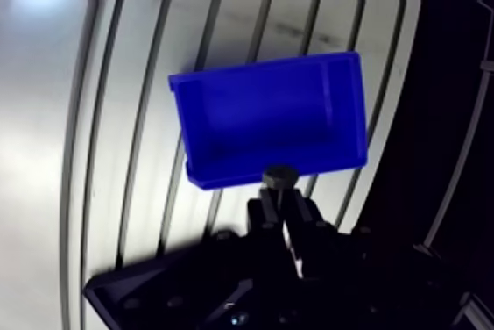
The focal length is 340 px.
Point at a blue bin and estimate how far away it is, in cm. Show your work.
Location: (271, 112)
Opposite edges: (182, 133), (364, 107)
Size in pixels = √((364 − 182)² + (133 − 107)²) = 184 px
Real size ≈ 17.0 cm
Distance from the camera = focal length × real size / size in pixels = 340 × 17.0 / 184 = 31.4 cm
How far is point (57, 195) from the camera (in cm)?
36.6
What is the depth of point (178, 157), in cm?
36.7
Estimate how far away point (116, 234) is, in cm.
39.4
